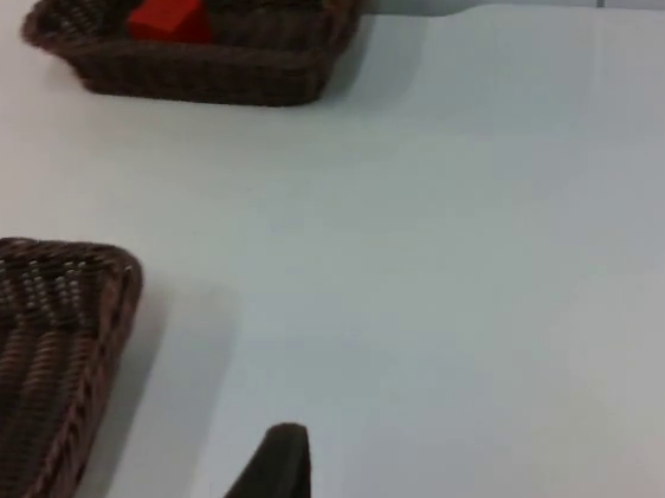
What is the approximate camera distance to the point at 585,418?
0.422 meters

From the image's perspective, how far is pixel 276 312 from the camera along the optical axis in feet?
1.622

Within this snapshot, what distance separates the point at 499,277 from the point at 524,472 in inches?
5.67

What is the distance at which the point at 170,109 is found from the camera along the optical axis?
0.662m

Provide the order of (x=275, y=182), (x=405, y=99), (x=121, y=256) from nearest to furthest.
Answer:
(x=121, y=256) → (x=275, y=182) → (x=405, y=99)

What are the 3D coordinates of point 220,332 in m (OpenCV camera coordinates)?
(-0.076, 0.057, 0.487)

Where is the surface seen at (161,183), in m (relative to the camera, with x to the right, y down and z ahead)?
(-0.140, -0.053, 0.595)

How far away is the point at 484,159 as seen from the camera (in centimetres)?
58.3

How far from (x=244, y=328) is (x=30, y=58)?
16.70 inches

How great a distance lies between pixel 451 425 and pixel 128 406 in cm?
20.1

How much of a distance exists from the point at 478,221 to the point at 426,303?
0.286 feet

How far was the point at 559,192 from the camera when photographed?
0.551 metres

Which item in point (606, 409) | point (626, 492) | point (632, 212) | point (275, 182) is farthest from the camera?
point (275, 182)

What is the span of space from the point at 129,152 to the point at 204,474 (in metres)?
0.314

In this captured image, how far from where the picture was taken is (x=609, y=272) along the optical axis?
49.4 cm

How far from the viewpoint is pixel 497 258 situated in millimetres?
511

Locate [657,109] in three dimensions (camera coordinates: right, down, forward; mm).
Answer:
(270, -116, 608)

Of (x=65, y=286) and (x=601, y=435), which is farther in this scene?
(x=65, y=286)

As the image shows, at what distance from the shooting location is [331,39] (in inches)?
23.54

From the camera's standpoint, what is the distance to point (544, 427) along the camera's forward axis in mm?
420

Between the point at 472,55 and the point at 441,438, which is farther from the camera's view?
the point at 472,55

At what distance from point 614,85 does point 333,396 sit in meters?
0.386

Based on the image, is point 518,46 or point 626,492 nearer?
point 626,492
